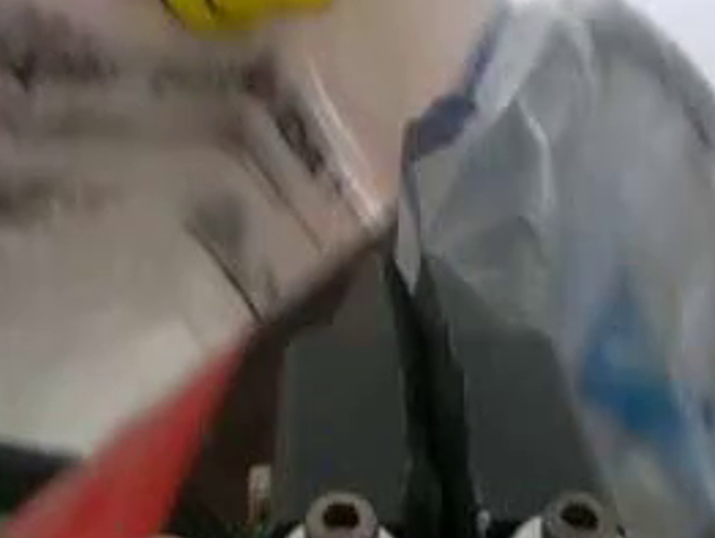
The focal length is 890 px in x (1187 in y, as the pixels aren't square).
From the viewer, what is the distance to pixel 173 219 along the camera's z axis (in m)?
0.46

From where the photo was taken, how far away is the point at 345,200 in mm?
424

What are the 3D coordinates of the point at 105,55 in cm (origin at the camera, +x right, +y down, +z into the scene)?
(-9.9, -6.3, 34.8)

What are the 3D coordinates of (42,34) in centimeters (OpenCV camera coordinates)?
(-11.7, -6.5, 32.7)

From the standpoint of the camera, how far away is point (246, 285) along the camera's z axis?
1.517 ft

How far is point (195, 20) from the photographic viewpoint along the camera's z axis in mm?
363

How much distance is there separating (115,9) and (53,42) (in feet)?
0.08

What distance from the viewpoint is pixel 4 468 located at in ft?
1.79

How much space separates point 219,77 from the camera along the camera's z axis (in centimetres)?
40.7

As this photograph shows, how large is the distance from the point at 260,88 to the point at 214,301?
9.5 centimetres

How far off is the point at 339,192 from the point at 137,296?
128 millimetres

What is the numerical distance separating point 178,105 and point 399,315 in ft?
0.94

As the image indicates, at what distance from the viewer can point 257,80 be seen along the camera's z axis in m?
0.43

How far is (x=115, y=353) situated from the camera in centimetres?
51.2

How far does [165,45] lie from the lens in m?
0.36

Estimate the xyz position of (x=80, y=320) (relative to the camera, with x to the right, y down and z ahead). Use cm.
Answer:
(-14.5, 2.1, 46.0)
